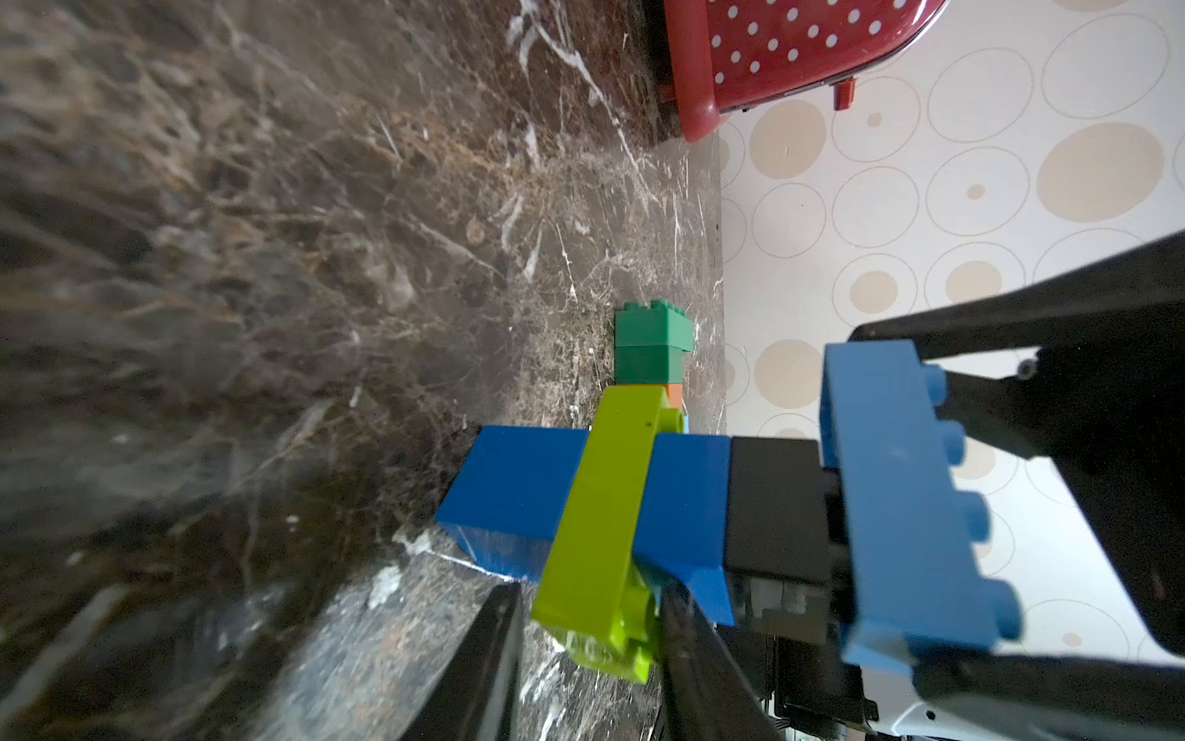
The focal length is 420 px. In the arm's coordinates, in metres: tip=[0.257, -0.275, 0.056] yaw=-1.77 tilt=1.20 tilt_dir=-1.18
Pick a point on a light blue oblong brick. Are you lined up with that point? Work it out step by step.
Light blue oblong brick: pixel (898, 501)
Where the gripper would land, going straight down: (587, 605)
Offset right in the picture ≈ 0.010 m
Offset up in the picture ≈ 0.026 m
Picture right, in the arm's axes = (cos(yaw), sin(yaw)) = (cos(-1.77), sin(-1.77)) = (-0.198, -0.980)
Picture up, in the arm's axes = (-sin(yaw), cos(yaw)) = (0.980, -0.198)
Move = offset right · picture right + offset up · picture up = 0.010 · (-0.198, -0.980) + 0.026 · (0.980, -0.198) = (0.024, -0.015) m
New position = tip + move = (0.257, -0.275) + (0.024, -0.015) = (0.281, -0.290) m
Length of the move = √(0.024² + (-0.015)²) = 0.028 m
Lined up (within 0.02 m)? 0.028 ≥ 0.02, so no
